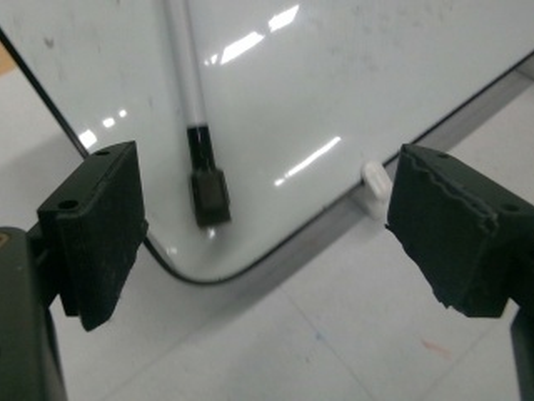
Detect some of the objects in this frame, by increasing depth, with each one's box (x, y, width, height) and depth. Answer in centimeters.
- black and white stick: [165, 0, 65, 227], 16.0 cm
- white plastic clip: [360, 160, 32, 59], 19.3 cm

